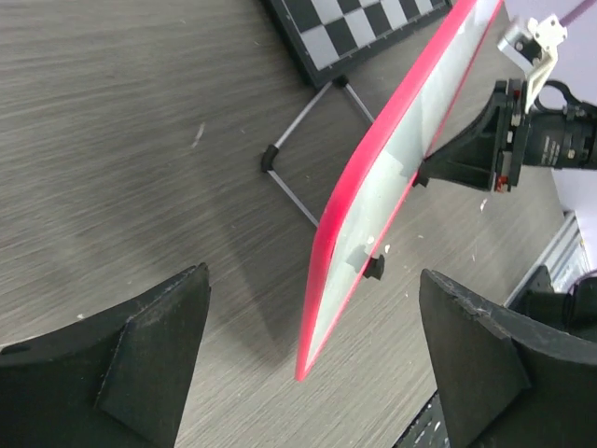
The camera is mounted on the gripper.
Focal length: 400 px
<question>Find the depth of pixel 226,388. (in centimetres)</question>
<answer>Roughly 32.6 cm from the viewpoint.</answer>
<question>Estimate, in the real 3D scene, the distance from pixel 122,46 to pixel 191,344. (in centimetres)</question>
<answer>Around 26.2 cm, point to point.</answer>
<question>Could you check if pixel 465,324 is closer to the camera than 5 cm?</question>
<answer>No</answer>
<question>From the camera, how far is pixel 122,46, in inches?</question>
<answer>Maybe 12.0 in.</answer>
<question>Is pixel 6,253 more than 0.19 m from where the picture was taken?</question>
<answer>Yes</answer>
